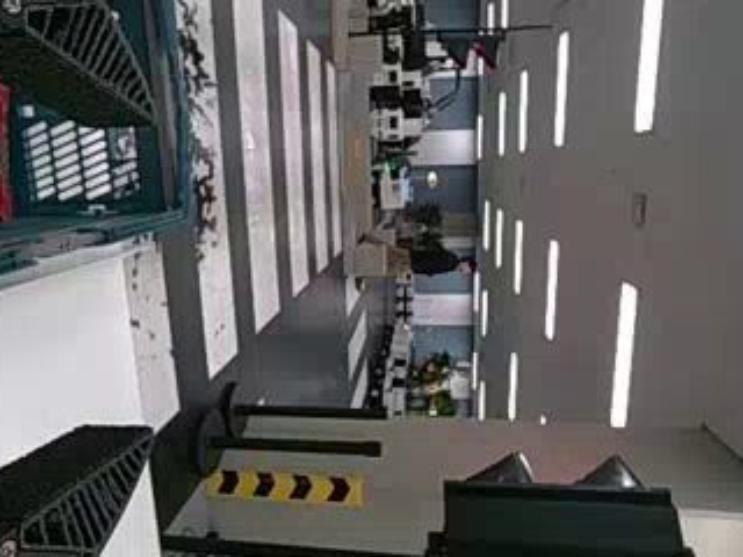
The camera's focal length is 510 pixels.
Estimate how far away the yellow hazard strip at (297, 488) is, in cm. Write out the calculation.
Physical size ≈ 76.6 cm
Edges: (207, 484), (360, 492)
Size in the image = √((360 - 207)² + (492 - 484)²) = 153 px
Depth = focal length · physical size / size in the image = 510 · 76.6 / 153 = 255.3 cm
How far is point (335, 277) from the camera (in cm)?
591.2
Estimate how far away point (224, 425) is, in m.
2.62
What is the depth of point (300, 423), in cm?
315.2
